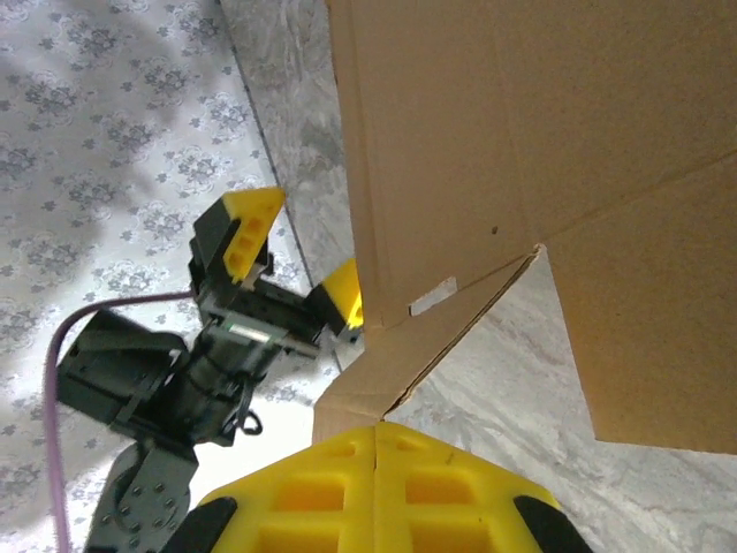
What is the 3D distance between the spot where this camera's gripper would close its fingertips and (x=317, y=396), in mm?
644

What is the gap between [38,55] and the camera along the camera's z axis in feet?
1.682

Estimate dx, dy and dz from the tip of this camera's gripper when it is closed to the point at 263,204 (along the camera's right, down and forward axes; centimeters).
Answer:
(-6.8, -8.1, 18.9)

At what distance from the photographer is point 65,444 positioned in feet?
1.785

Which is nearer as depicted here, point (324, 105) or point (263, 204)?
point (263, 204)

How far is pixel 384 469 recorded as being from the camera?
0.072m

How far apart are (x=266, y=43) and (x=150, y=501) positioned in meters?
0.462

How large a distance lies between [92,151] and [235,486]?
1.979 ft

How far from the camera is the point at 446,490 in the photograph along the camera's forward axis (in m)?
0.072

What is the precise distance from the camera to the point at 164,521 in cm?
31.0

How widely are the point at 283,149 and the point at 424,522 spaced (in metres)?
0.559

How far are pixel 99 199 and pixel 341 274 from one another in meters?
0.375

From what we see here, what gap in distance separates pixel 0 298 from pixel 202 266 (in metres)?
0.386

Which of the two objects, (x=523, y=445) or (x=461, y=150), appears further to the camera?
(x=523, y=445)

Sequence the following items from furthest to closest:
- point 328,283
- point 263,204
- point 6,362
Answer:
point 6,362, point 328,283, point 263,204

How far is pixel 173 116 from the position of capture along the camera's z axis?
23.05 inches

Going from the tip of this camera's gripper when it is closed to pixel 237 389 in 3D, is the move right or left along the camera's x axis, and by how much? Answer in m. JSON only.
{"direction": "left", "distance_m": 0.098}

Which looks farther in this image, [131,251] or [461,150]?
[131,251]

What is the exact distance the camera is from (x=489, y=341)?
0.358 metres

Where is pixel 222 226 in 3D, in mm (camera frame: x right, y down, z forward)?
(-90, -31, 276)

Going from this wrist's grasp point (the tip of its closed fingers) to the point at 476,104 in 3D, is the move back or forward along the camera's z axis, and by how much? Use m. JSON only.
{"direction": "forward", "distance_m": 0.075}

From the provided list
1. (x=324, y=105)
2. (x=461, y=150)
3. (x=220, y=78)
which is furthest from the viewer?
(x=220, y=78)

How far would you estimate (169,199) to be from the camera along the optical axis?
590mm

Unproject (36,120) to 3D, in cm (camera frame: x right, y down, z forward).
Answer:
(-38.7, -18.2, 51.6)

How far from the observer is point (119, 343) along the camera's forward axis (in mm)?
307

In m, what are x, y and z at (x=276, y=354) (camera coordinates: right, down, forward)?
(-0.068, 0.056, 0.326)

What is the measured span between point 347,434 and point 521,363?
0.912 feet
